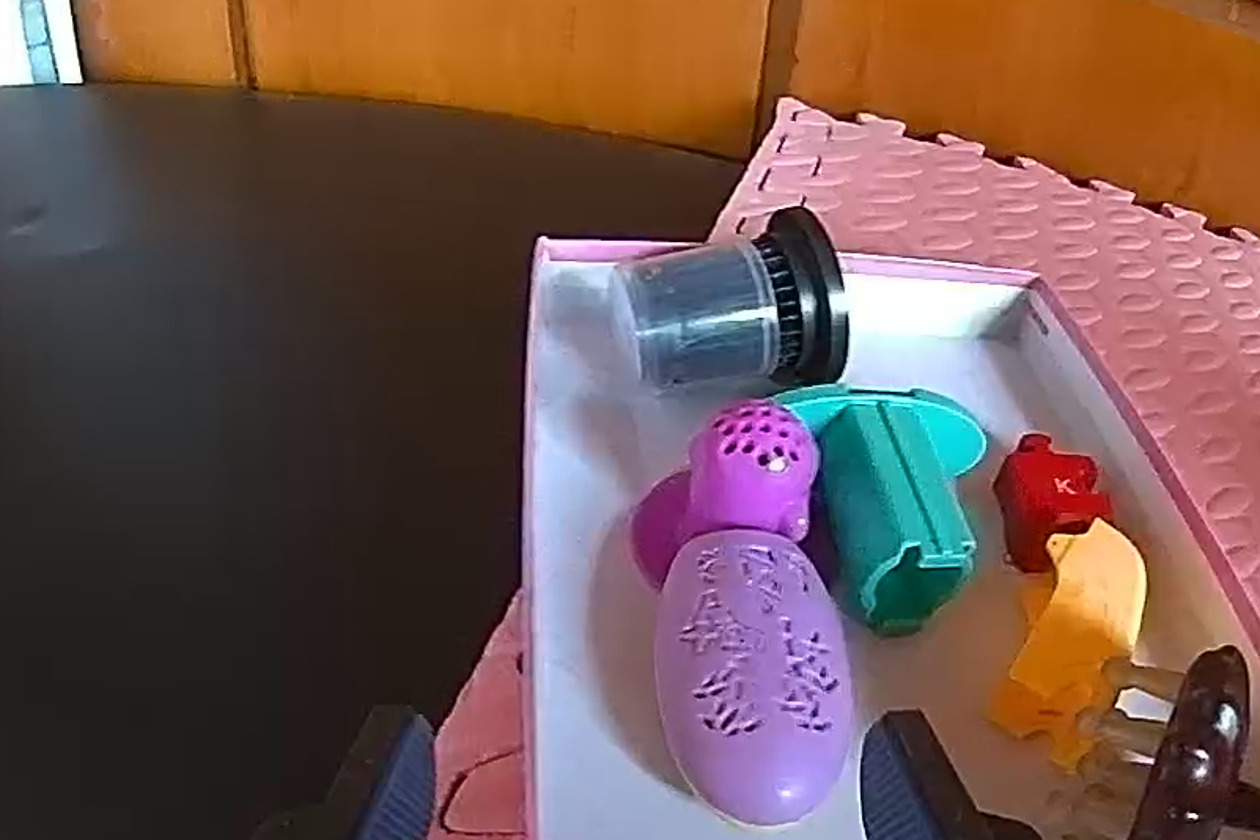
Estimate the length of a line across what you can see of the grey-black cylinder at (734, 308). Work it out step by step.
Actual size ~ 6.3 cm
Endpoints: (631, 326), (844, 290)
Size in pixels = sqrt((844 - 631)**2 + (326 - 290)**2) = 216 px
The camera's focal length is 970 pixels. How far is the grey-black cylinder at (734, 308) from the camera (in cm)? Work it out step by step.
Distance = focal length * actual size / size in pixels = 970 * 6.3 / 216 = 28.3 cm
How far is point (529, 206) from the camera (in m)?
0.466
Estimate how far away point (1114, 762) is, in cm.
18.4
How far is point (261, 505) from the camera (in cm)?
30.0
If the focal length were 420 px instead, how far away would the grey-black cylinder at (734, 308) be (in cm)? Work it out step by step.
Distance = focal length * actual size / size in pixels = 420 * 6.3 / 216 = 12.2 cm
